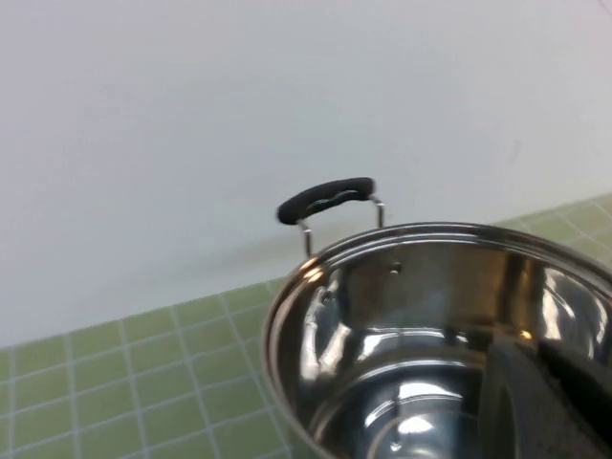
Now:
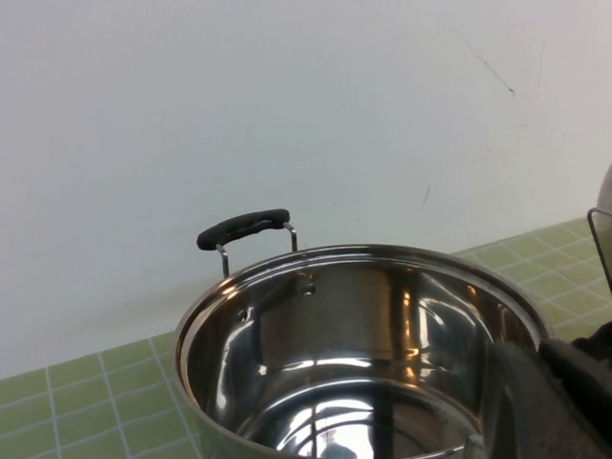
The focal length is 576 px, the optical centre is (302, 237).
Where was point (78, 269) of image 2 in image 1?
[152, 225]
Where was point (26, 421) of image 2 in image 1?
[103, 378]
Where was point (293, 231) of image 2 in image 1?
[380, 204]
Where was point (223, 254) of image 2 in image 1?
[305, 231]
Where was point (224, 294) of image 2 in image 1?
[306, 276]
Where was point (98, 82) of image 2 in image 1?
[173, 27]
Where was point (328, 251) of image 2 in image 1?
[423, 227]
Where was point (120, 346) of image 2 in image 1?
[193, 300]
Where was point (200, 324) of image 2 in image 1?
[284, 311]
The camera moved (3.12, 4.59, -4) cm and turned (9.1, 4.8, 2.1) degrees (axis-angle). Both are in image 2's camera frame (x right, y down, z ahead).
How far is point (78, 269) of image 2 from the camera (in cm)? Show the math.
Same point in image 1: (152, 225)
Lens distortion: small
Corrected for the turn = (152, 225) rotated by (-9.1, -4.8, -2.1) degrees = (99, 325)
Shift in y = 325 - 269 = 56 px
Pixels from centre = 325 - 237 = 88 px
Depth = (focal length × move down - pixels from centre × move ahead) / shift = (576 × 4.59 - 88 × (-4)) / 56 = (2643.84 - (-352)) / 56 = 2995.84 / 56 = 53.5 cm
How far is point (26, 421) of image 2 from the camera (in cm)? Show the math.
Same point in image 1: (103, 378)
Lens distortion: small
Corrected for the turn = (103, 378) rotated by (-9.1, -4.8, -2.1) degrees = (42, 496)
Shift in y = 496 - 421 = 75 px
Pixels from centre = 496 - 237 = 259 px
Depth = (focal length × move down - pixels from centre × move ahead) / shift = (576 × 4.59 - 259 × (-4)) / 75 = (2643.84 - (-1036)) / 75 = 3679.84 / 75 = 49.1 cm
